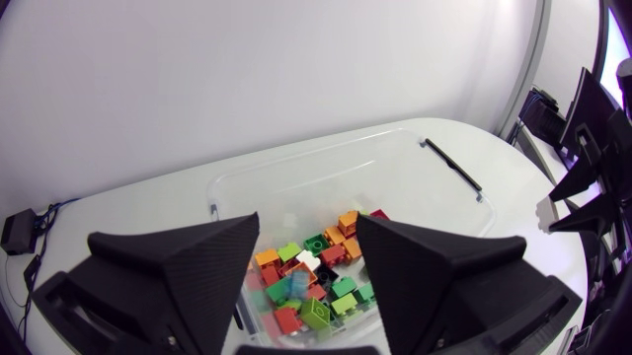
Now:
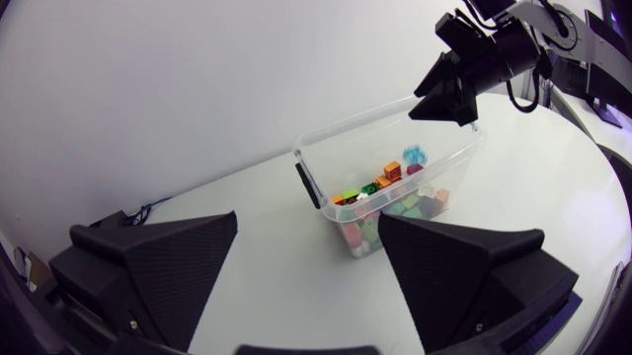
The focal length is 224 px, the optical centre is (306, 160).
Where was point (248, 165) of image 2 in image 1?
[164, 171]
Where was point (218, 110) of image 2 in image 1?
[130, 98]
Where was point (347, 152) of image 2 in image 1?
[291, 199]
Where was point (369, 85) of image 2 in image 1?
[332, 90]
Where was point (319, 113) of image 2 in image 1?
[260, 117]
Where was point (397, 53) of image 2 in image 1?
[376, 58]
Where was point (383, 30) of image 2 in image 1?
[368, 26]
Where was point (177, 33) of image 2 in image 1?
out of view
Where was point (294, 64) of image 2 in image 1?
[240, 47]
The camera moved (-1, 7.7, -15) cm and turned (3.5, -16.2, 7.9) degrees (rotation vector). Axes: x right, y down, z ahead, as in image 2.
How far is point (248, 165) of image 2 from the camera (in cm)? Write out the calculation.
Match in image 1: (164, 171)
Lens distortion: too large to triangulate
Depth by eye: about 67.2 cm
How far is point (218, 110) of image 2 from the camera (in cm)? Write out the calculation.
Match in image 1: (130, 98)
Lens distortion: too large to triangulate
Depth by eye: about 55.5 cm
